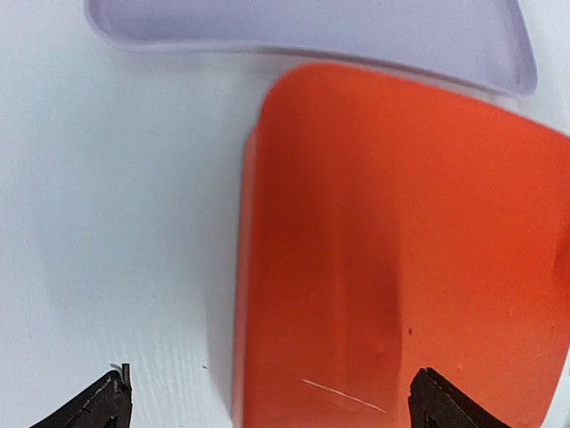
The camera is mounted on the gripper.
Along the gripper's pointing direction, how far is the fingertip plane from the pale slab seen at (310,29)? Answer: 12.2 centimeters
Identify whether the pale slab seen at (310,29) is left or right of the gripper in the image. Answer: right
